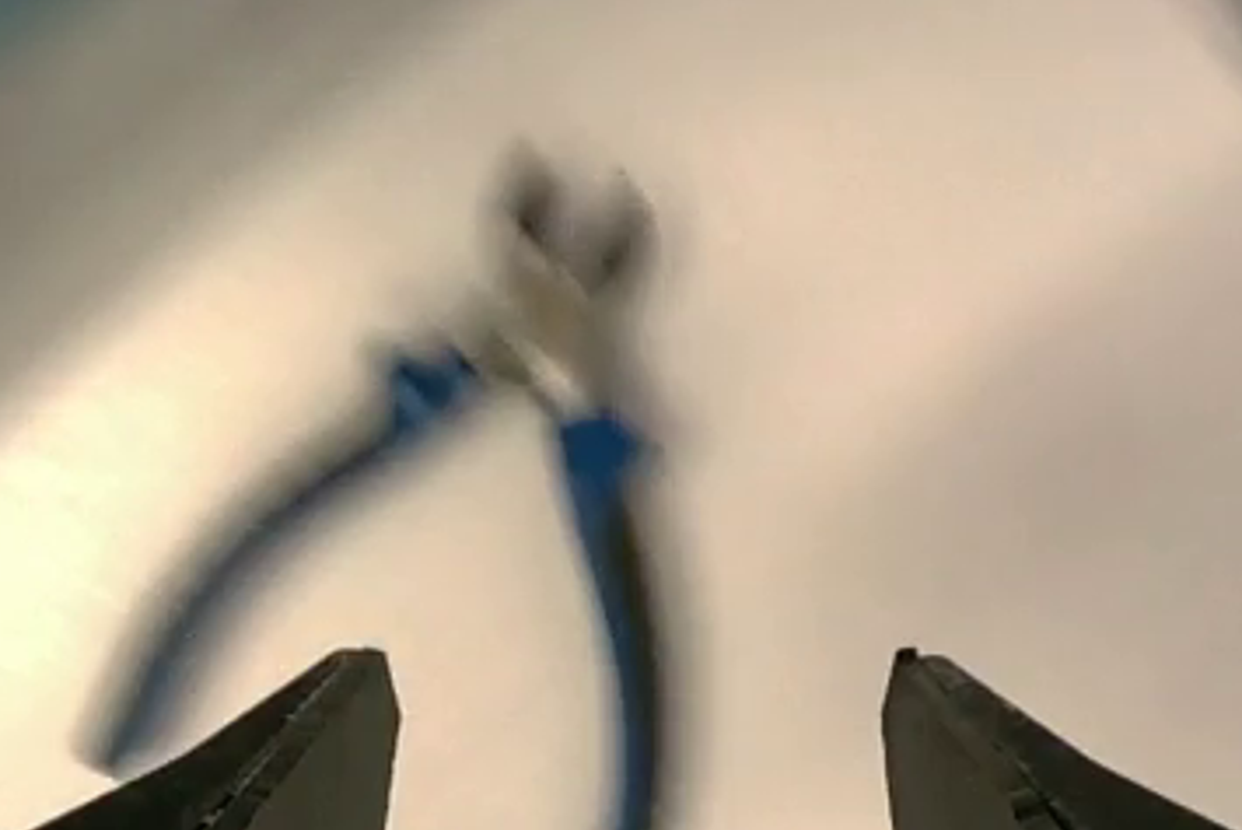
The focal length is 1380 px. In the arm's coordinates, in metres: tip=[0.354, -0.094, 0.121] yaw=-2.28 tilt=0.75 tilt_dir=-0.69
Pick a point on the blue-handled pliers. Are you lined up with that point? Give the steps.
Blue-handled pliers: pixel (547, 341)
Where the gripper would land if lowered straight down: (654, 534)
Error right in the picture ≈ -0.019 m
Error up in the picture ≈ 0.036 m
Picture right, in the arm's axes = (cos(yaw), sin(yaw)) = (cos(-2.28), sin(-2.28)) = (-0.651, -0.759)
Picture up, in the arm's axes = (-sin(yaw), cos(yaw)) = (0.759, -0.651)
Move = error right · picture right + error up · picture up = -0.019 · (-0.651, -0.759) + 0.036 · (0.759, -0.651) = (0.040, -0.009) m
Target = tip + move = (0.354, -0.094) + (0.040, -0.009) = (0.394, -0.103) m
Distance to move = √(0.040² + (-0.009)²) = 0.041 m
Lined up (within 0.02 m)? 0.041 ≥ 0.02, so no
